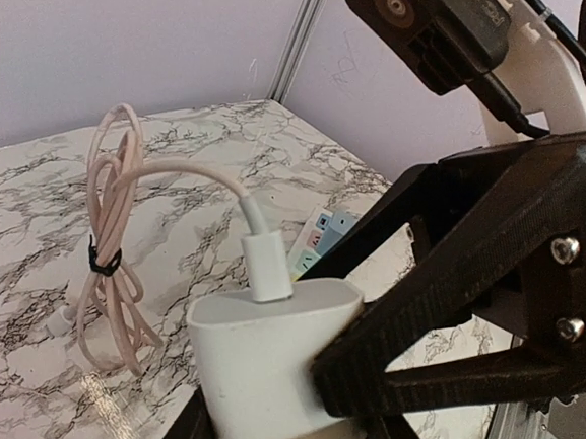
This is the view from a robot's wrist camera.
Q: Which has more distance from the camera: the plug at (262,369) or the point at (166,42)?
A: The point at (166,42).
Q: Which has more distance from the camera: the point at (435,419) or the point at (500,197)?
A: The point at (435,419).
Q: Which has more distance from the camera: the point at (208,426) or the point at (478,413)?
A: The point at (478,413).
Q: Which has more distance from the camera: the point at (337,427) or the point at (72,276)?
A: The point at (72,276).
Q: Estimate the distance that separates the plug at (262,369) and the point at (435,419). In m, please. No need to be exact.
A: 0.34 m.
